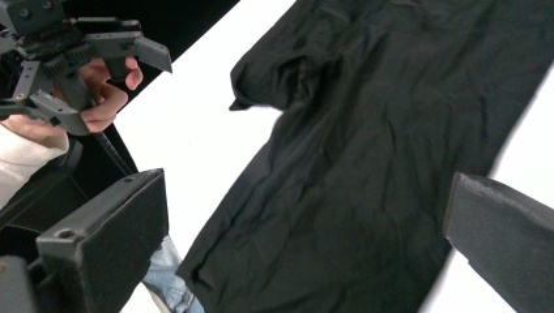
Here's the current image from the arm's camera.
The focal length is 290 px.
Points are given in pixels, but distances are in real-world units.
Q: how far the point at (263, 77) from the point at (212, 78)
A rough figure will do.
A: Roughly 14 centimeters.
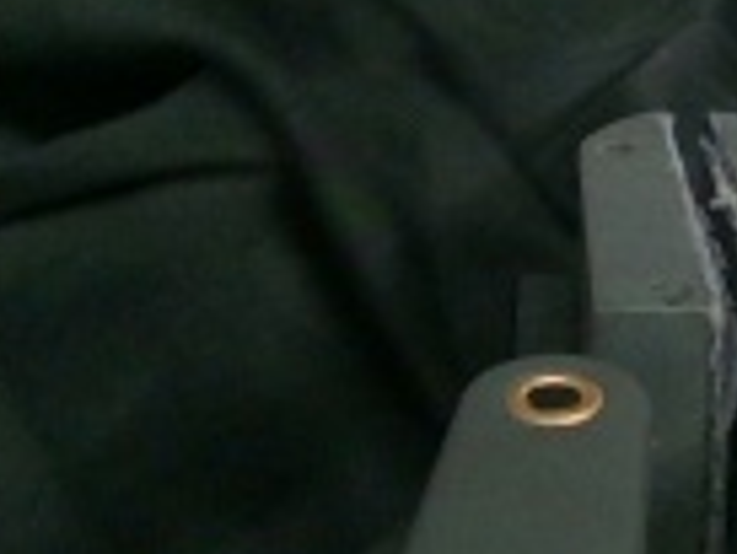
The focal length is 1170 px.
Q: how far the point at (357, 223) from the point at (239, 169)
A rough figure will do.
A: Roughly 2 centimeters.
